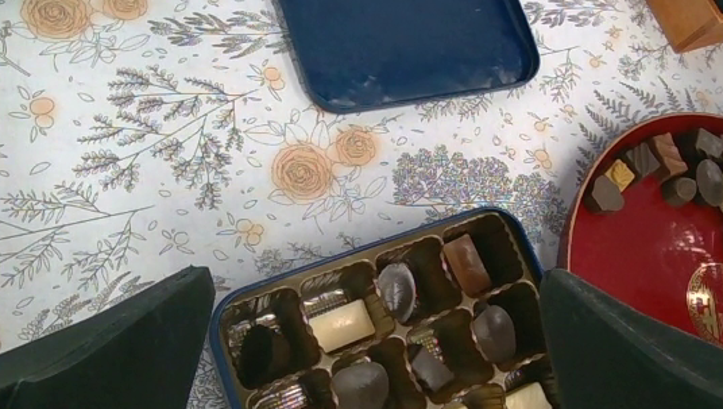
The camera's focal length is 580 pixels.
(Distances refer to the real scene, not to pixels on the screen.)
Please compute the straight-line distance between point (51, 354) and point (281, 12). 35.1 cm
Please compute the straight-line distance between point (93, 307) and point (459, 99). 27.4 cm
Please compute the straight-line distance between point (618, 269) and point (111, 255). 33.2 cm
